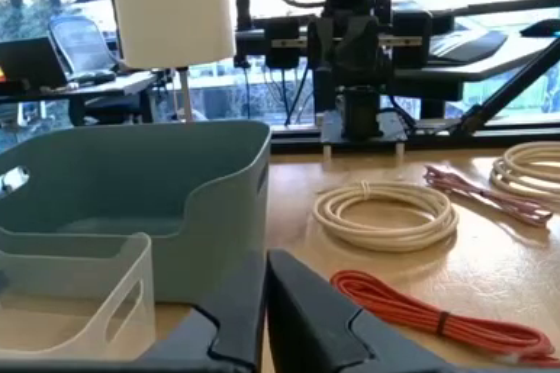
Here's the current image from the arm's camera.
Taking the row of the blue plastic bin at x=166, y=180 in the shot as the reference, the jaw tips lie below it.
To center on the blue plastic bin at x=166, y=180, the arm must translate left.
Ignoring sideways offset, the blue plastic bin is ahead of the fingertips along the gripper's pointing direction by 42 centimetres.
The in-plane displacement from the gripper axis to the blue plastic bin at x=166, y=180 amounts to 7 centimetres left and 13 centimetres down.
